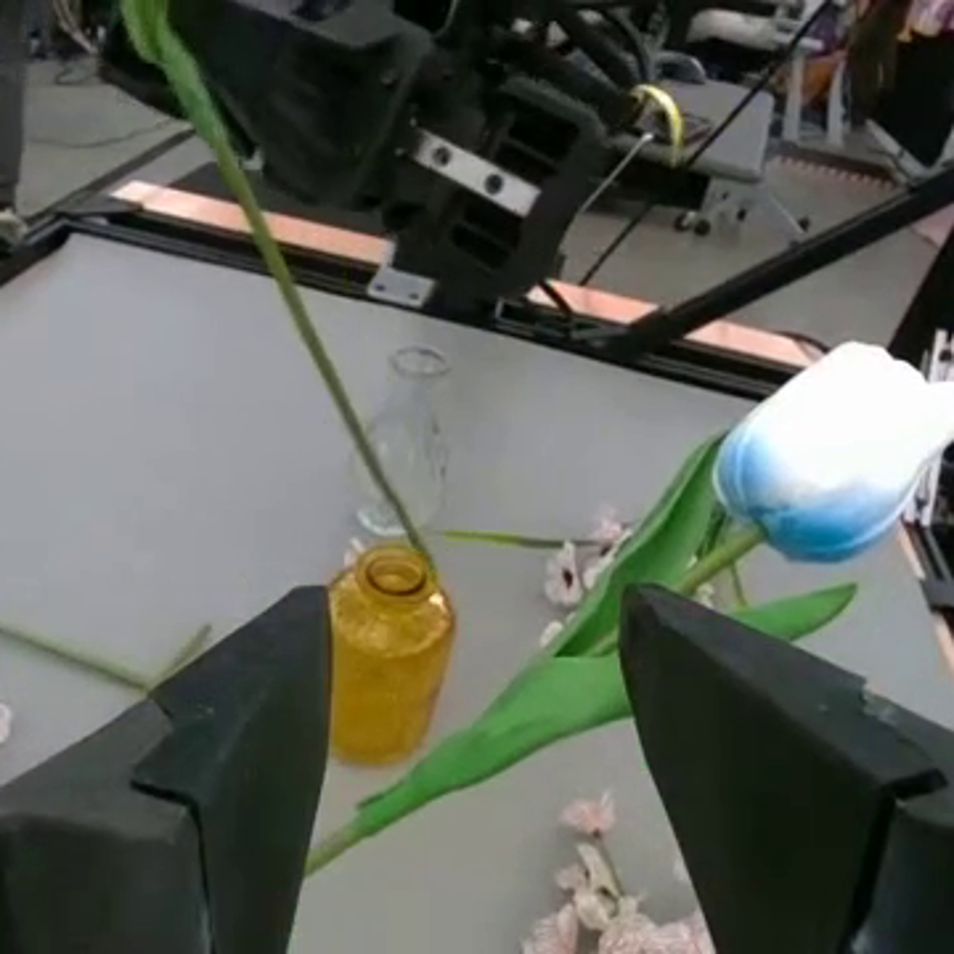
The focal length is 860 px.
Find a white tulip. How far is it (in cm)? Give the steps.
Pixel: (841, 454)
Edge pixels: (774, 393), (914, 498)
Size in the image = √((914 − 774)² + (498 − 393)²) = 175 px
Physical size ≈ 3.2 cm
Distance from the camera = focal length × physical size ÷ size in the image = 860 × 3.2 ÷ 175 = 15.7 cm
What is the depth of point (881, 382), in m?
0.169
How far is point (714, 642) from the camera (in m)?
0.085
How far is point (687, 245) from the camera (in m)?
3.646
